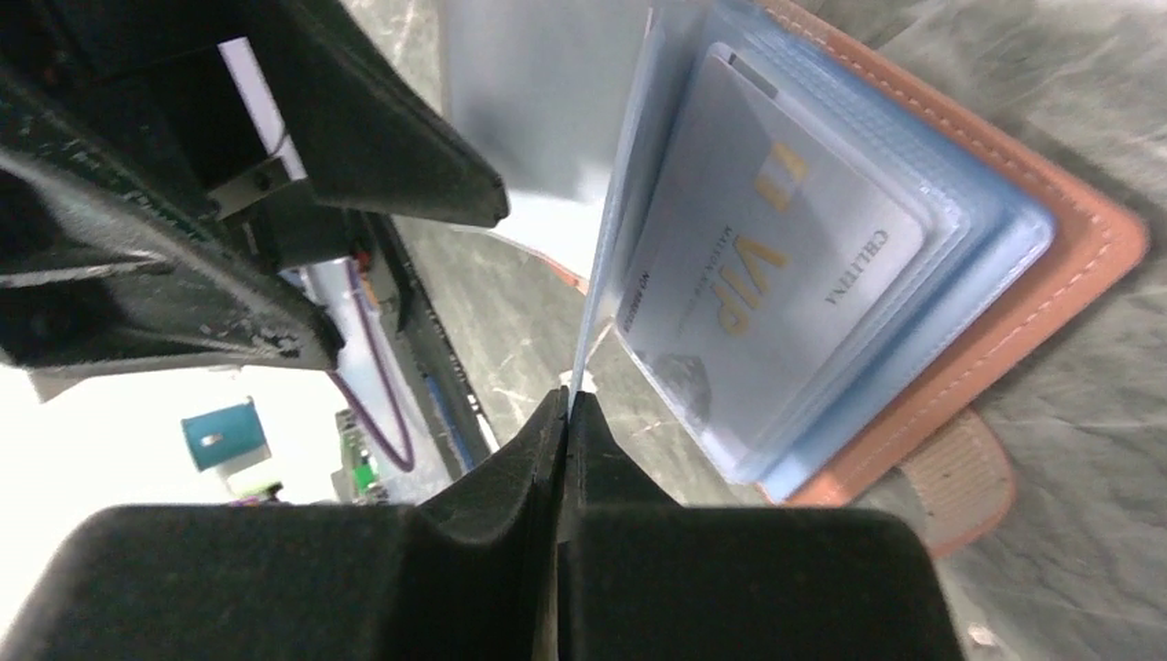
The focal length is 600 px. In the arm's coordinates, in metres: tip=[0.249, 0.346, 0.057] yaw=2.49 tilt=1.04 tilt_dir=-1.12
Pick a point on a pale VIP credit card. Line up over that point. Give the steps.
Pale VIP credit card: pixel (779, 241)
Spot straight below the gripper: (663, 369)
Gap right in the image ≈ 0.034 m
Gap up in the image ≈ 0.047 m
Image right, in the arm's axes = (cos(yaw), sin(yaw)) = (cos(2.49), sin(2.49)) = (-0.795, 0.606)
Image up, in the arm's axes = (-sin(yaw), cos(yaw)) = (-0.606, -0.795)
Move = gap right × image right + gap up × image up = 0.034 × (-0.795, 0.606) + 0.047 × (-0.606, -0.795) = (-0.056, -0.017) m
Target = tip + move = (0.249, 0.346) + (-0.056, -0.017) = (0.193, 0.329) m
Distance to move = √((-0.056)² + (-0.017)²) = 0.059 m
Lined up already (within 0.02 m)? 0.059 ≥ 0.02, so no
